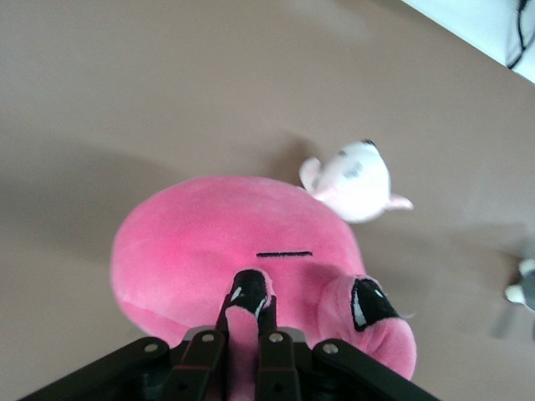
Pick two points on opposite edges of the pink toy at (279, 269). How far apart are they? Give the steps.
Real size ≈ 14.2 cm
Edge pixels: (114, 247), (376, 283)
Apparent size = √((376 - 114)² + (283 - 247)²) = 264 px
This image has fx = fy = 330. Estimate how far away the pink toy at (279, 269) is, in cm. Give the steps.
Depth = focal length × real size / apparent size = 330 × 14.2 / 264 = 17.8 cm
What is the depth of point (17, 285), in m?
0.464
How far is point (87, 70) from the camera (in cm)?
44.2
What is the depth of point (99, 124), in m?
0.458
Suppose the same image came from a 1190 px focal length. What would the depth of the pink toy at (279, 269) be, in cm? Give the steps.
Depth = focal length × real size / apparent size = 1190 × 14.2 / 264 = 64.0 cm
